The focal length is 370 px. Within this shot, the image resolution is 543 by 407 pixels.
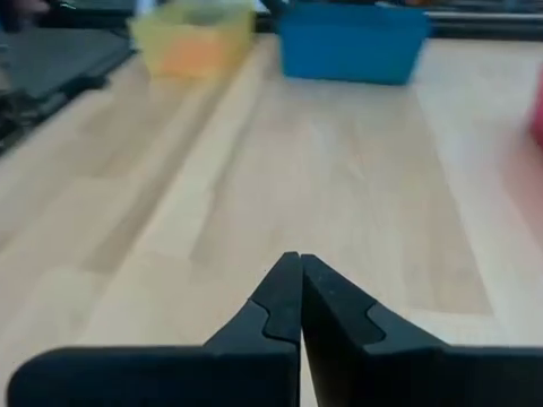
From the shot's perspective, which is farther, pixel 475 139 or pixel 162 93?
pixel 162 93

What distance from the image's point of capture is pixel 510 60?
53.6cm

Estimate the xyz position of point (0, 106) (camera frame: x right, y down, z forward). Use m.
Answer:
(-0.260, -0.093, 0.346)

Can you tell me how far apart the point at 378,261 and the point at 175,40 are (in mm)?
401

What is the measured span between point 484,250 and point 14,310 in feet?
1.009

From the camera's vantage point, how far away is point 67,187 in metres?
0.313

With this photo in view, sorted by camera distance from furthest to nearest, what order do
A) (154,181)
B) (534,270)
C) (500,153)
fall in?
(500,153), (154,181), (534,270)

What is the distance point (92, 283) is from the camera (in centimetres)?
23.4

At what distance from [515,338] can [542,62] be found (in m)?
0.501

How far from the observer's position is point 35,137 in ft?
1.246

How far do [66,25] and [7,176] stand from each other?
1.793 feet

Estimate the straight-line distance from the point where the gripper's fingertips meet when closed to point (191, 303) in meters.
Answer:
0.134

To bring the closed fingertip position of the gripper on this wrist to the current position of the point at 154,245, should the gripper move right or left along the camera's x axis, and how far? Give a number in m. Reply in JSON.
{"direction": "left", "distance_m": 0.093}

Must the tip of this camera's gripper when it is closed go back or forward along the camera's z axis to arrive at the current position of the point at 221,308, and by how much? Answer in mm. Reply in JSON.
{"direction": "forward", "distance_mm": 110}

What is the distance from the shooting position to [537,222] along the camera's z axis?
27.4 centimetres

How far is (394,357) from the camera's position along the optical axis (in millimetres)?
48

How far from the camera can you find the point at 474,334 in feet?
0.672

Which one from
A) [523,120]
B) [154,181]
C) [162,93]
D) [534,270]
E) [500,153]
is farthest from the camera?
[162,93]

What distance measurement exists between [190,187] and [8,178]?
16.8 centimetres

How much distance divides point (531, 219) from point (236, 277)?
22.5cm

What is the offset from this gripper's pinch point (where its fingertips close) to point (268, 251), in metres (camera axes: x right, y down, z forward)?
(-0.012, 0.014, 0.145)

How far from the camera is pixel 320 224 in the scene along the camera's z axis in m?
0.274

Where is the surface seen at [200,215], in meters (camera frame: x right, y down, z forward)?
(-0.055, 0.009, 0.283)

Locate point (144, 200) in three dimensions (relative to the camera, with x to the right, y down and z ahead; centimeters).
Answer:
(-10.4, -0.2, 29.7)

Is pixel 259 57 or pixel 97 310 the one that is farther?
pixel 259 57

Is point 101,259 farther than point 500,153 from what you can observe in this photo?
No

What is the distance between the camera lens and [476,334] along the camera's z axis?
0.672 feet
